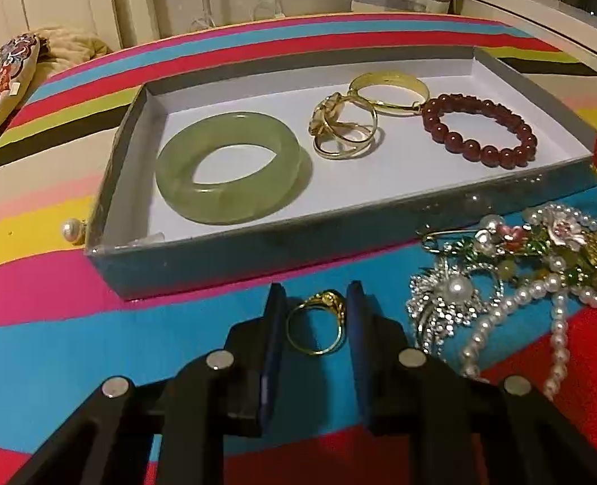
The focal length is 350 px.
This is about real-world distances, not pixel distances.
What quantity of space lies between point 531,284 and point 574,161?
0.081 meters

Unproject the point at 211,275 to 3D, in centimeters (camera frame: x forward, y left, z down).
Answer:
(13.7, 3.5, 1.4)

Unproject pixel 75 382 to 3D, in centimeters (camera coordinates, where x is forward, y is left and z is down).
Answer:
(11.5, 9.3, 6.0)

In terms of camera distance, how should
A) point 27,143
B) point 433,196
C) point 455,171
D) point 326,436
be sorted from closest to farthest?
point 326,436 < point 433,196 < point 455,171 < point 27,143

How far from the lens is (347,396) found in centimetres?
11.1

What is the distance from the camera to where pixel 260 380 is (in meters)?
0.079

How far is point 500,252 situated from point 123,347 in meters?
0.161

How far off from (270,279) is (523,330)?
0.109m

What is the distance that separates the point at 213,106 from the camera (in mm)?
246

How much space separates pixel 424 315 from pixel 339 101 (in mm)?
134

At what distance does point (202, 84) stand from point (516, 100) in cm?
25.2

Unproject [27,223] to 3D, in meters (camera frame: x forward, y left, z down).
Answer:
(0.179, 0.180, -0.007)

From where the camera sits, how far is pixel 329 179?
18.2cm

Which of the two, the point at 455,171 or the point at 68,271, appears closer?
the point at 68,271

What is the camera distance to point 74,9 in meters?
0.735

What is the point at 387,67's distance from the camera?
0.837 ft

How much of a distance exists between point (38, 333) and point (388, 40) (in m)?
0.428

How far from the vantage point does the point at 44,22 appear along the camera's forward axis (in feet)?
2.370

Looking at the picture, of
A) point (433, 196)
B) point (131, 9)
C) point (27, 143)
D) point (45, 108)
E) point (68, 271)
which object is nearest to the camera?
point (433, 196)

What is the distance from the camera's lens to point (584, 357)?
10.4 centimetres

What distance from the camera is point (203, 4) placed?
86.7cm

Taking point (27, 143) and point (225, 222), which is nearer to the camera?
point (225, 222)

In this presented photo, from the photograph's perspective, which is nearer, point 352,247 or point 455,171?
point 352,247
